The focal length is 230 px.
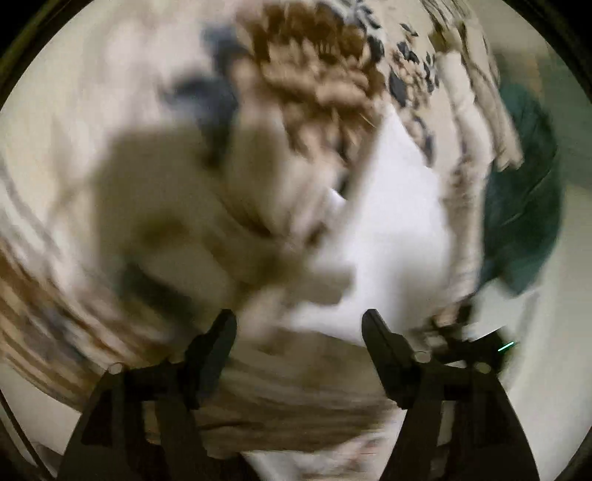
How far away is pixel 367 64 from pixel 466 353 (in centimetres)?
39.0

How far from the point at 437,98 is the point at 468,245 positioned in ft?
1.189

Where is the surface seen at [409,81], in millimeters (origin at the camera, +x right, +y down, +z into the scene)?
(126, -186, 177)

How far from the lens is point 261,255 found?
130mm

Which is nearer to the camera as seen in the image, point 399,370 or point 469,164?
point 399,370

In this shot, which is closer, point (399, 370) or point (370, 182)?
point (399, 370)

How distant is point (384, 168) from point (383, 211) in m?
0.035

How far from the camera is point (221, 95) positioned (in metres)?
0.084

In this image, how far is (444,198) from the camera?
0.281 meters

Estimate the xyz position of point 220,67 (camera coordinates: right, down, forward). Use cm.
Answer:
(-3.6, -8.5, 7.6)

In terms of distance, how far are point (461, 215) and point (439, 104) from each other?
223 millimetres

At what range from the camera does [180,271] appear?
103mm

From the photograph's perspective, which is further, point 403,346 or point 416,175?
point 416,175

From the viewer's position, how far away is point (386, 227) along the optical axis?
0.178 meters

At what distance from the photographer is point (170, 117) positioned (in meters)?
0.075

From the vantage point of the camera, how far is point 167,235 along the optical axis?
0.313ft

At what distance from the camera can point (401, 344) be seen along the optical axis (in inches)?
3.16

